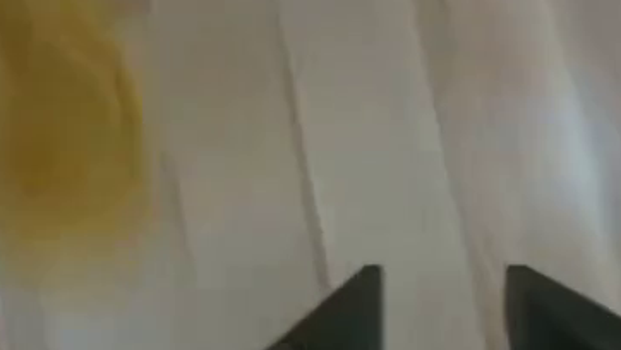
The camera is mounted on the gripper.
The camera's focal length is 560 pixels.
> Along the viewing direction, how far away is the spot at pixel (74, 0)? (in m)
0.206
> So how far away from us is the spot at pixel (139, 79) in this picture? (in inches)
7.8
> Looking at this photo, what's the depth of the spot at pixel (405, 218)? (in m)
0.173
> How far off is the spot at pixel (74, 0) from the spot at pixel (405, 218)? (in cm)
13.6
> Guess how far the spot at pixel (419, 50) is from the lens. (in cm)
17.8
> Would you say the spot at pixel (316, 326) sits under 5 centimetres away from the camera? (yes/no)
No.
